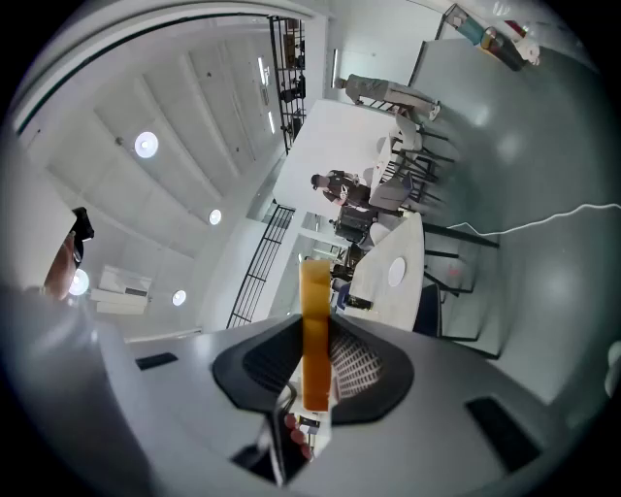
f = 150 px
- Could you work out the distance between the point at (319, 306) and the point at (393, 361)?
A: 3.9cm
B: 6.0cm
C: 2.6cm
- B: 6.0cm
- Could you work out the distance between the point at (310, 370) and the point at (254, 363)?
A: 11.4cm
B: 6.2cm
- B: 6.2cm
- Could you work out the distance between the point at (325, 347) and the point at (327, 334) in cm?
- 1.1cm
- The point at (254, 363) or the point at (325, 347), farther from camera?
A: the point at (254, 363)
B: the point at (325, 347)
- B: the point at (325, 347)
- depth from camera for the point at (319, 306)
A: 21.4cm
B: 14.7cm
C: 6.9cm
D: 10.1cm
- D: 10.1cm
- For my depth test, please say which of the point at (393, 361) and the point at (327, 334) is the farther object.
A: the point at (327, 334)
B: the point at (393, 361)
- A: the point at (327, 334)
